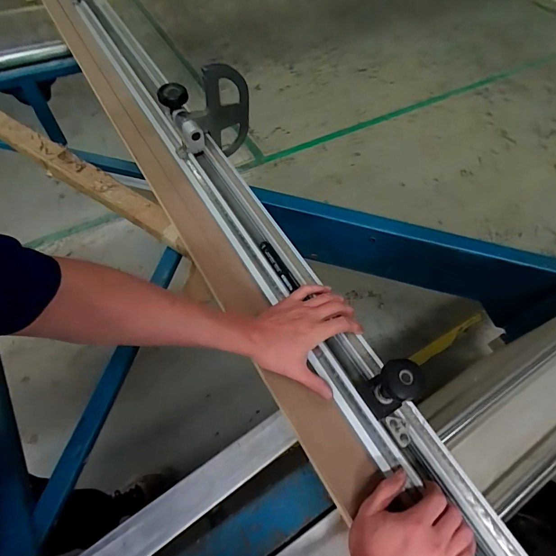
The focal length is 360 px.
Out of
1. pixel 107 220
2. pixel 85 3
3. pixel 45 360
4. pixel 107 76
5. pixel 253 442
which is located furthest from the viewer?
pixel 107 220

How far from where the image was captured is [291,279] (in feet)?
1.851

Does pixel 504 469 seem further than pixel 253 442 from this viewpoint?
Yes

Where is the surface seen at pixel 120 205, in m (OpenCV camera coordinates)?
(-0.315, -0.146, 0.715)

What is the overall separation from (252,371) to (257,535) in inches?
36.65

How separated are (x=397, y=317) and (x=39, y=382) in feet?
5.046

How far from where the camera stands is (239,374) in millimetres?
1379

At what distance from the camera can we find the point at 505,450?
2.101 feet

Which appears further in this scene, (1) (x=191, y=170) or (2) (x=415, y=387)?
(1) (x=191, y=170)

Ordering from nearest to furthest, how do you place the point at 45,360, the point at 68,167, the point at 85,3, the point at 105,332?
1. the point at 105,332
2. the point at 68,167
3. the point at 85,3
4. the point at 45,360

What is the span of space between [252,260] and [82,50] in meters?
0.842

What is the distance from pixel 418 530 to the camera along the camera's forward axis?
36.9 cm

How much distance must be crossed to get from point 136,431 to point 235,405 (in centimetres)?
35.4

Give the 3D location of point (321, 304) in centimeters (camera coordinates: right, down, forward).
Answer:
(6.2, 3.8, 51.1)

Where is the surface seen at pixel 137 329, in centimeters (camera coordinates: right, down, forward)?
(-15.7, 5.7, 39.7)

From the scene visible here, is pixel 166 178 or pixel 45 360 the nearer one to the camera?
pixel 166 178

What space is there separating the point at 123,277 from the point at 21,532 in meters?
0.363

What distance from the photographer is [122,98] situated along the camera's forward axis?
33.84 inches

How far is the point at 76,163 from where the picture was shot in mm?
778

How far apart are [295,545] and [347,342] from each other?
26.2 cm

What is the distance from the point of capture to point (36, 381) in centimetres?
141.3

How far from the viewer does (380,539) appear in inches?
14.85

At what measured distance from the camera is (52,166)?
77.9 centimetres
